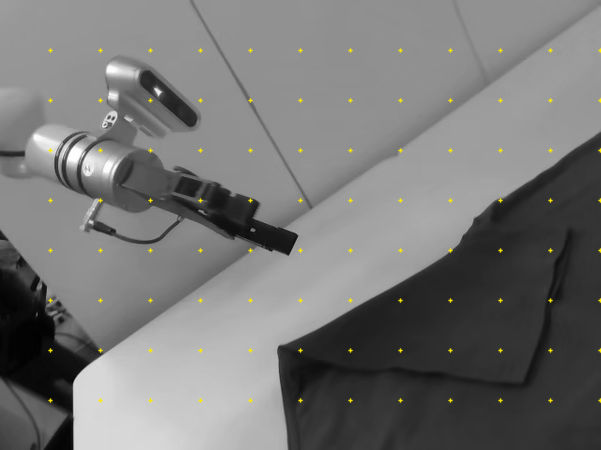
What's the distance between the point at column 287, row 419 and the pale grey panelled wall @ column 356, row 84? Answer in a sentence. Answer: Going straight from the point at column 287, row 419 to the pale grey panelled wall @ column 356, row 84 covers 609mm.
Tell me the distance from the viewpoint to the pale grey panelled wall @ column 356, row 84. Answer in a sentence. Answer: The distance from the camera to the pale grey panelled wall @ column 356, row 84 comes out to 934mm.
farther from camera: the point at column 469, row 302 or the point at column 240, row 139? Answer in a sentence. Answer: Of the two, the point at column 469, row 302 and the point at column 240, row 139, the farther is the point at column 240, row 139.
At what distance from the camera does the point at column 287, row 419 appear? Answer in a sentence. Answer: The point at column 287, row 419 appears at a camera distance of 481mm.
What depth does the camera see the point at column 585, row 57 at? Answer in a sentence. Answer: The range from the camera to the point at column 585, row 57 is 864mm.
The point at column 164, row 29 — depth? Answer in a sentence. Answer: The distance from the camera to the point at column 164, row 29 is 817mm.
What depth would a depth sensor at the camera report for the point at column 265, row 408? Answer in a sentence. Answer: The point at column 265, row 408 sits 528mm from the camera.
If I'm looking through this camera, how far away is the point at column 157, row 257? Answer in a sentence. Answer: From the look of it, the point at column 157, row 257 is 885mm from the camera.
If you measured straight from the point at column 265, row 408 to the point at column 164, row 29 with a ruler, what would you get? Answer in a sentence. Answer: The estimated distance from the point at column 164, row 29 to the point at column 265, row 408 is 560mm.
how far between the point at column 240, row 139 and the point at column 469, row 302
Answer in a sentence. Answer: A string stretched from the point at column 240, row 139 to the point at column 469, row 302 would measure 514mm.
